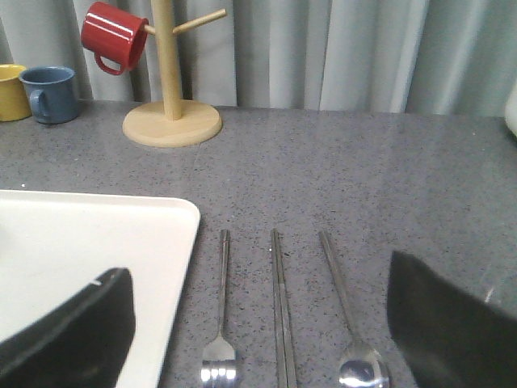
Break down the path from the hand to the shiny silver utensil at <286, 372> into its three gripper-frame parts. (Unit: cm) Round it. Answer in JSON. Positive means right and up and forward. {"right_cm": 2, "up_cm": -16, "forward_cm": 13}
gap between jaw tips and the tray at <61, 238>? (Unit: cm) Round it. Answer in JSON. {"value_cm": 34}
Are my fingertips within 40 cm of the spoon at <363, 369>? Answer in JSON. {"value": true}
how about the silver fork at <218, 368>, up or down from the gripper axis in the gripper cam? Answer in JSON. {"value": "down"}
